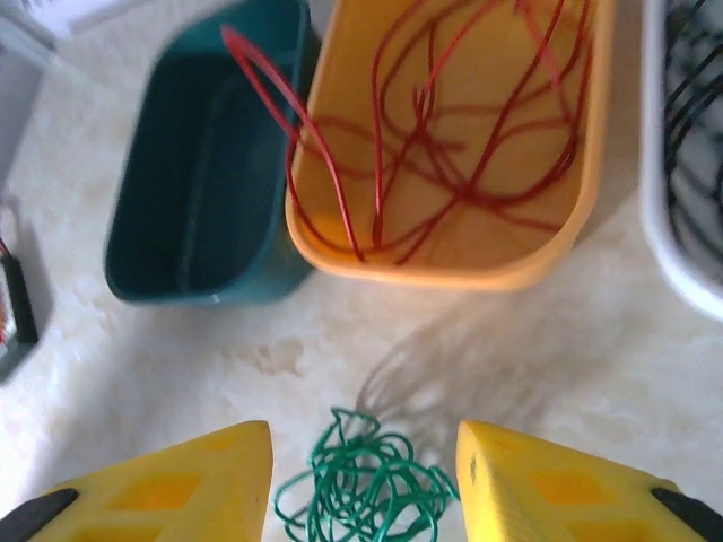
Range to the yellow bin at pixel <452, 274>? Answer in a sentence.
The depth of the yellow bin at pixel <452, 274> is 0.210 metres.
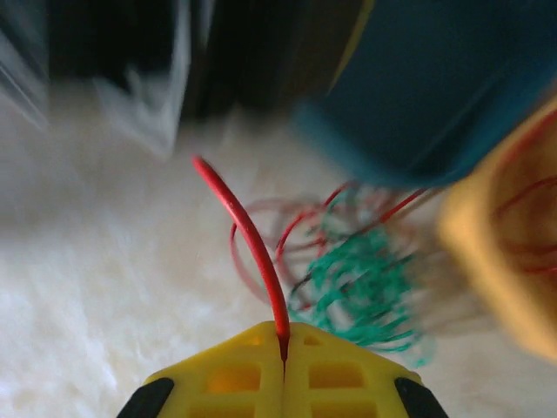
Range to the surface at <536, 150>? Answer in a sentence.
The depth of the surface at <536, 150> is 0.261 metres.
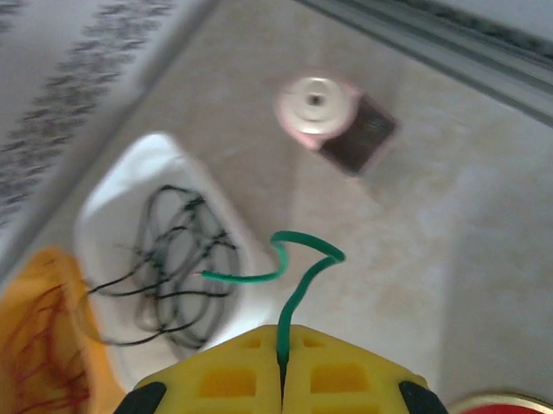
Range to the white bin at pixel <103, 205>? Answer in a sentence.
The depth of the white bin at pixel <103, 205> is 0.412 metres.
